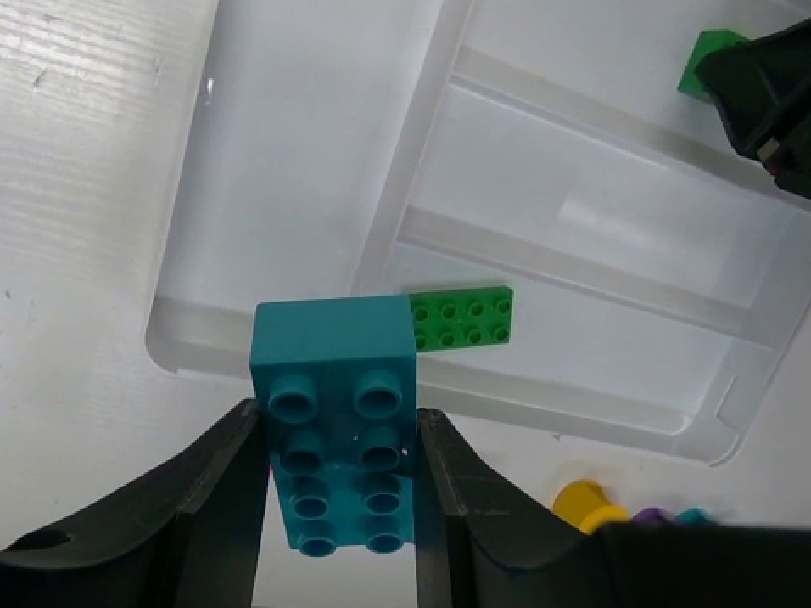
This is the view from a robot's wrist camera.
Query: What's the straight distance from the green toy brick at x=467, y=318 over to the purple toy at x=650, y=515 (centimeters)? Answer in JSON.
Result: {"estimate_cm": 23}
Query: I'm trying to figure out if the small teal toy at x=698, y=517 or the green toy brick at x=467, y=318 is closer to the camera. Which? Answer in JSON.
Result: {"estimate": "green toy brick"}
